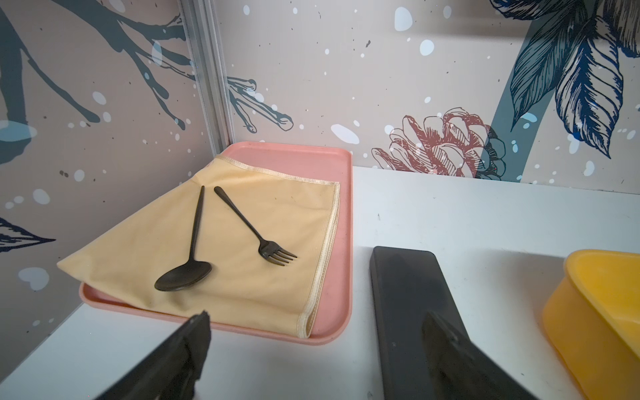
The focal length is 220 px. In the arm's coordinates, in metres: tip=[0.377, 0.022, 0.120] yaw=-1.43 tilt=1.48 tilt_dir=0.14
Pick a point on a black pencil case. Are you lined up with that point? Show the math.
Black pencil case: pixel (405, 287)
Where the gripper would land if lowered vertically: below the image
Error right in the image ≈ 0.087 m
Error up in the image ≈ 0.083 m
Image right, in the arm's axes = (cos(yaw), sin(yaw)) = (cos(-1.43), sin(-1.43)) = (0.140, -0.990)
Image up, in the arm's axes = (-sin(yaw), cos(yaw)) = (0.990, 0.140)
Move = error right × image right + error up × image up = 0.087 × (0.140, -0.990) + 0.083 × (0.990, 0.140) = (0.094, -0.075) m
New position = tip + move = (0.377, 0.022) + (0.094, -0.075) = (0.471, -0.053) m
Distance to move = √(0.094² + (-0.075)²) = 0.120 m
Lined up (within 0.02 m)? 0.120 ≥ 0.02, so no
